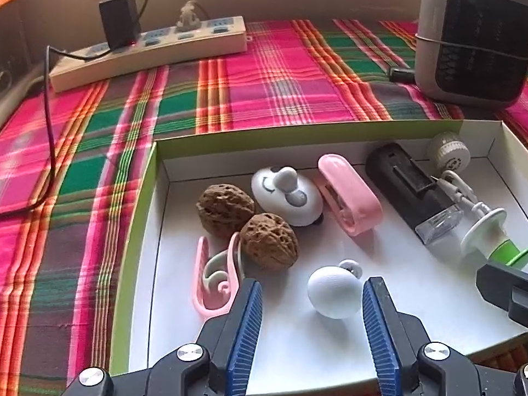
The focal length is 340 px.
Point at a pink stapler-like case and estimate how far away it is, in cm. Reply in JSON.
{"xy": [350, 193], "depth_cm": 17.6}
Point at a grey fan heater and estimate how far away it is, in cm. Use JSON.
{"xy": [476, 43], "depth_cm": 24.4}
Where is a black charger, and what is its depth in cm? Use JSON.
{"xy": [118, 18], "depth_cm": 30.5}
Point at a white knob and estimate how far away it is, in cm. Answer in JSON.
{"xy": [336, 292], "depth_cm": 14.0}
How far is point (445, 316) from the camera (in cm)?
15.4
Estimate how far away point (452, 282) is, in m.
0.168
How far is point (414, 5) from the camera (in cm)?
49.4
